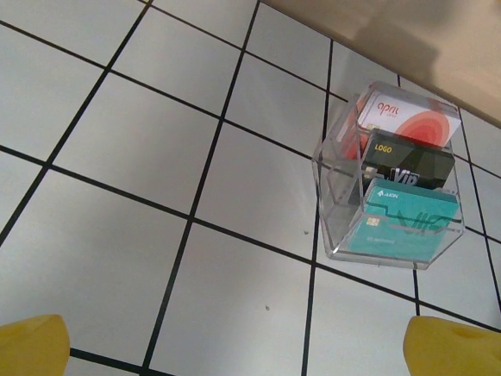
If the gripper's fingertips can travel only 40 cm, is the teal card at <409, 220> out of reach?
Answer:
no
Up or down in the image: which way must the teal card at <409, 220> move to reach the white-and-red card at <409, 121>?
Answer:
up
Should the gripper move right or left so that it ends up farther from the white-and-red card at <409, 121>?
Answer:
left
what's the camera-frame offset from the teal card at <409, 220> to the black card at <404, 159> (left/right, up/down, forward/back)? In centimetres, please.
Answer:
left: 0.1 cm, then up: 4.7 cm, then forward: 0.5 cm
